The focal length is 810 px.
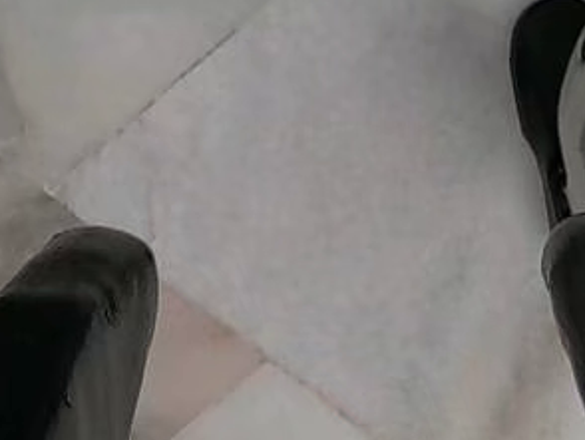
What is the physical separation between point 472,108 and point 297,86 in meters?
0.132

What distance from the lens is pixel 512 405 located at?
0.651 metres

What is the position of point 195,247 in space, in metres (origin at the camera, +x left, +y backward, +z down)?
(0.078, -0.668, 0.023)

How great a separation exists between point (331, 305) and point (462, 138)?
0.557 feet

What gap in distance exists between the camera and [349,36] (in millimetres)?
604

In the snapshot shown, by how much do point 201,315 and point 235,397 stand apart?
77 millimetres

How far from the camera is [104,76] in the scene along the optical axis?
0.645 m

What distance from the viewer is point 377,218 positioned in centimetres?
63.5

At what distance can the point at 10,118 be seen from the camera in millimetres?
669

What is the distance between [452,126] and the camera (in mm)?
607

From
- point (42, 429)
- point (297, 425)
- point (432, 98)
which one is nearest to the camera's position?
point (42, 429)

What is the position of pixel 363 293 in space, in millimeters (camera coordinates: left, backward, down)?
(-57, -652, 59)

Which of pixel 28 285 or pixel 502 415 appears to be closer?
pixel 28 285

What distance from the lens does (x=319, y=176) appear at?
635mm

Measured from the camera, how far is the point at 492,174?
610mm

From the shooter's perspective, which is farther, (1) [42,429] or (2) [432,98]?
(2) [432,98]

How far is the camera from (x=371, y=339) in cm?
66.0

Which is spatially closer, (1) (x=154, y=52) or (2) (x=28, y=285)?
(2) (x=28, y=285)

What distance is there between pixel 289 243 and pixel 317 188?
5.1 cm

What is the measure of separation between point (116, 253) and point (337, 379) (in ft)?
1.965

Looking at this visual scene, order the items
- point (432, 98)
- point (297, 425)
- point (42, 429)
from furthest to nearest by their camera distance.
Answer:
1. point (297, 425)
2. point (432, 98)
3. point (42, 429)

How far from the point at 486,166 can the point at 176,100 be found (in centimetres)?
24.5

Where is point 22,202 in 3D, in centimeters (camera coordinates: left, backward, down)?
(22.6, -68.7, -1.5)
